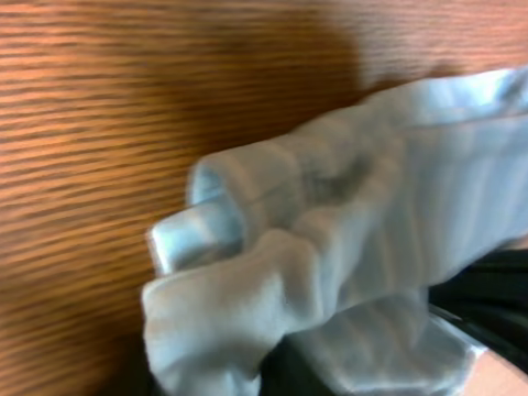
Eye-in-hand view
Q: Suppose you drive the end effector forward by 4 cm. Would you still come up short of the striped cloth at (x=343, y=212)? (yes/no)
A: no
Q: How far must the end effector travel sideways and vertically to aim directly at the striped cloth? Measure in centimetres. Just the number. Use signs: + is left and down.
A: -3.5, -2.6
